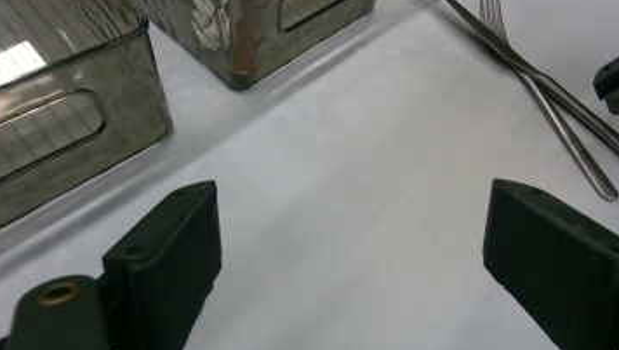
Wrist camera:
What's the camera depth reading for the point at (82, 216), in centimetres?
approximately 19.8 cm

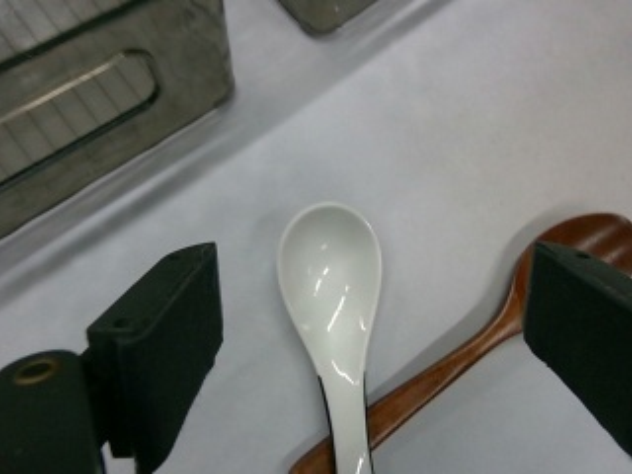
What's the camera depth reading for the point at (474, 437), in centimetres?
approximately 17.7 cm

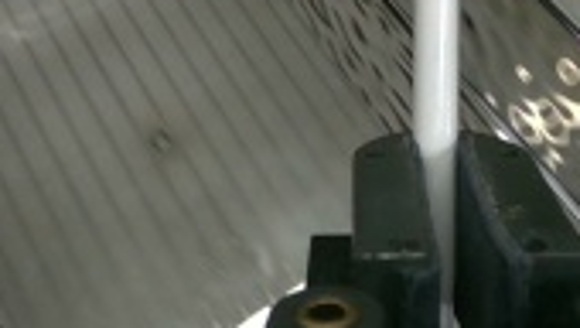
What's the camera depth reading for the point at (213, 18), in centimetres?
approximately 30.8 cm

